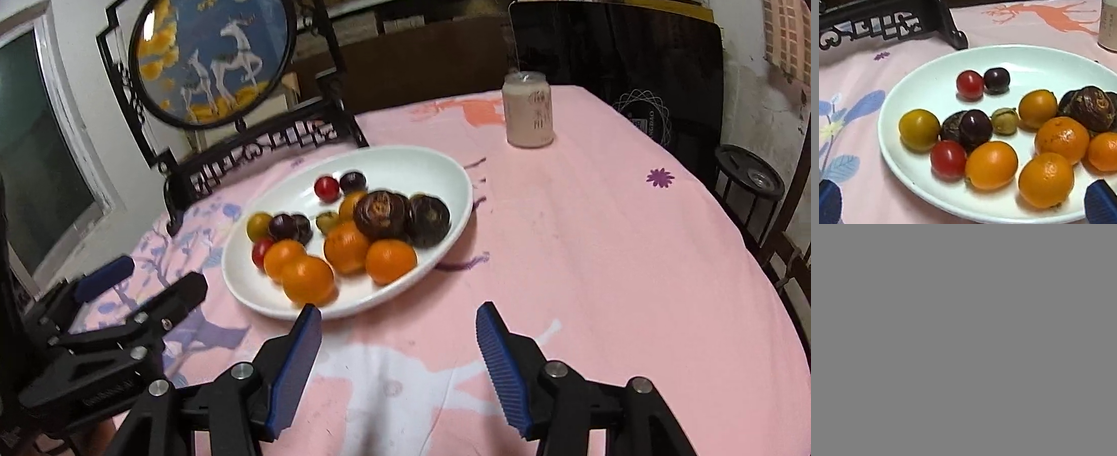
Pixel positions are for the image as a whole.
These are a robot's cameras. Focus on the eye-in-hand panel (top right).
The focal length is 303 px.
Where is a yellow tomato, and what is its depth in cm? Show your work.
Position in the image: (919, 130)
Endpoints: (913, 151), (923, 109)
Span in pixels = √((923 - 913)² + (151 - 109)²) = 43 px
Actual span ≈ 3.8 cm
Depth = focal length × actual span / span in pixels = 303 × 3.8 / 43 = 26.8 cm
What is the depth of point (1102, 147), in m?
0.218
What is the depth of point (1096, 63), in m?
0.327
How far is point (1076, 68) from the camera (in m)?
0.341
